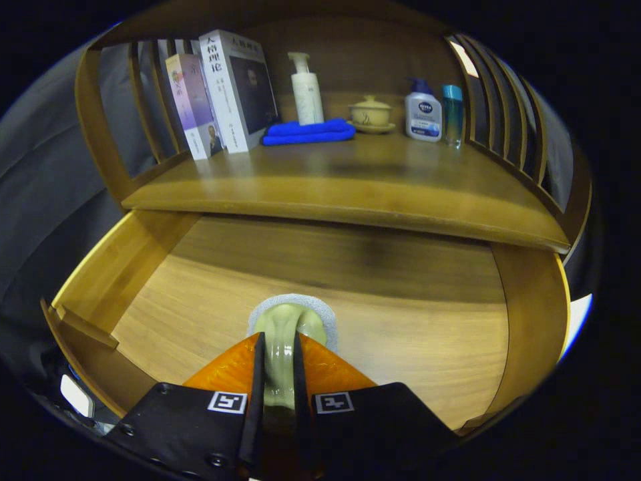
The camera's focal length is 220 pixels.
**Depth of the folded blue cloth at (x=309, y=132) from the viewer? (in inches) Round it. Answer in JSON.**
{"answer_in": 11}

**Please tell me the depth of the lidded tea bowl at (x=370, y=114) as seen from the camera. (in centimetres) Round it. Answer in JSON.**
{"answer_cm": 29}

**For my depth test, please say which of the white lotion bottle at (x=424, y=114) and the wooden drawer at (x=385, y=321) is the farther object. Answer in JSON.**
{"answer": "white lotion bottle"}

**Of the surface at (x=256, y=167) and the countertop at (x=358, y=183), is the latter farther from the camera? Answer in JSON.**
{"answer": false}

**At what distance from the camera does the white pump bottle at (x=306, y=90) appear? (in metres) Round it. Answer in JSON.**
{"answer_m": 0.27}

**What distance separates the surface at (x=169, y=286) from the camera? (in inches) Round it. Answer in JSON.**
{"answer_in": 9}

